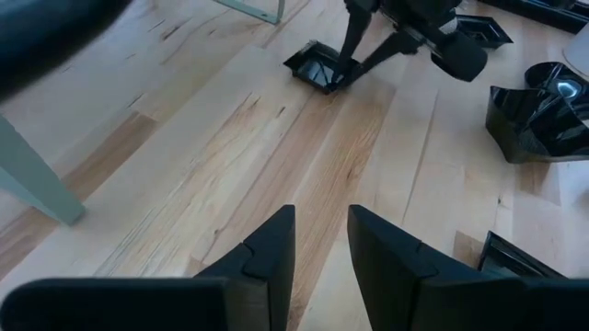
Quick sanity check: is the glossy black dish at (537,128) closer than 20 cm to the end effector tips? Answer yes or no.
no
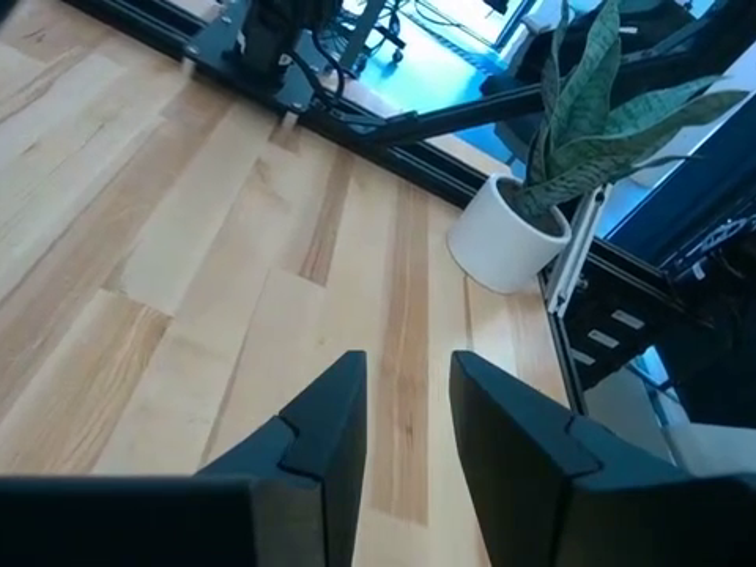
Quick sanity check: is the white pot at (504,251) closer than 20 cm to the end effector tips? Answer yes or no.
no
